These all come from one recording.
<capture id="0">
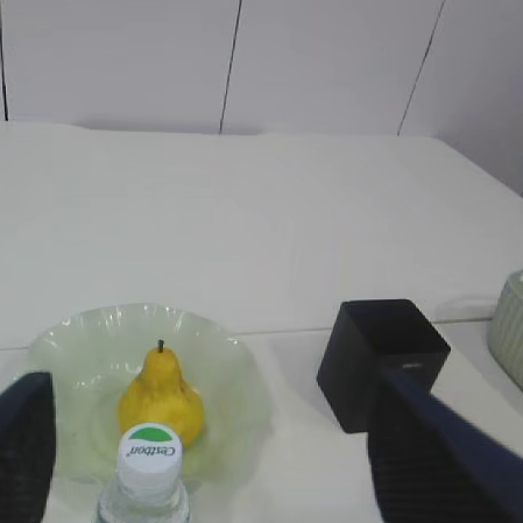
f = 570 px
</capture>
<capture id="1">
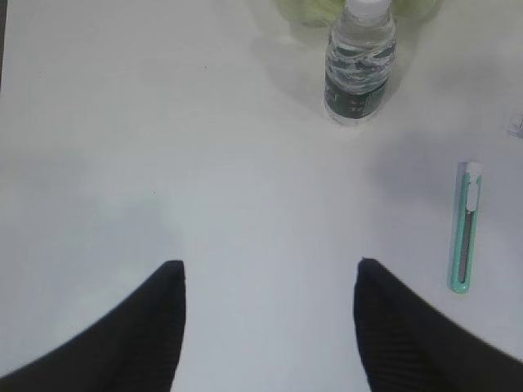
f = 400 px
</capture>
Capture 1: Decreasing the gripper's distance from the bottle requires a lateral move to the right.
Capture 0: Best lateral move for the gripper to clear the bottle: right.
